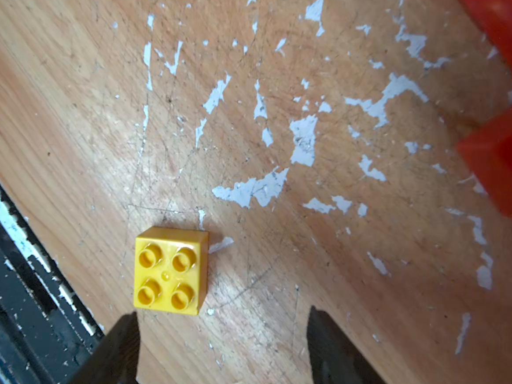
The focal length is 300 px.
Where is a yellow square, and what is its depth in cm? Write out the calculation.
Location: (169, 289)
Edge pixels: (135, 269), (206, 272)
Apparent size = sqrt((206 - 135)**2 + (272 - 269)**2) = 71 px
Real size ~ 3.4 cm
Distance from the camera = focal length * real size / apparent size = 300 * 3.4 / 71 = 14.4 cm
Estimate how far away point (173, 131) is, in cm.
15.7
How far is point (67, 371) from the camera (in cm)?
17.2
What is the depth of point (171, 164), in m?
0.158
